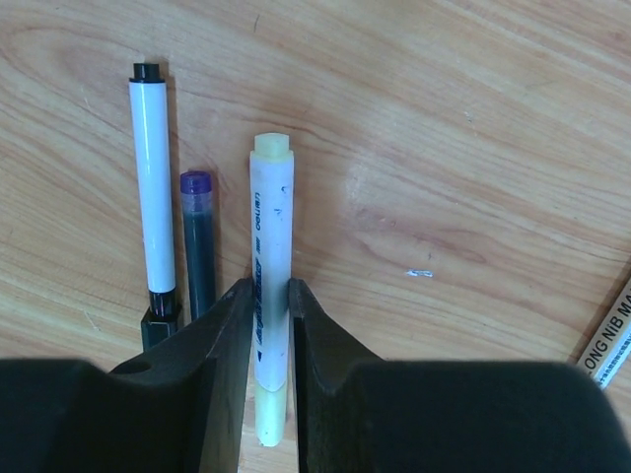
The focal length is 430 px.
| measured distance the white pen at (273, 211) to the surface at (58, 128) (inches) | 3 |
| the surface at (9, 270) to the surface at (568, 74) dist (inches) | 8 |
| direct distance the surface at (20, 262)–the surface at (291, 97) (inches) | 4 |
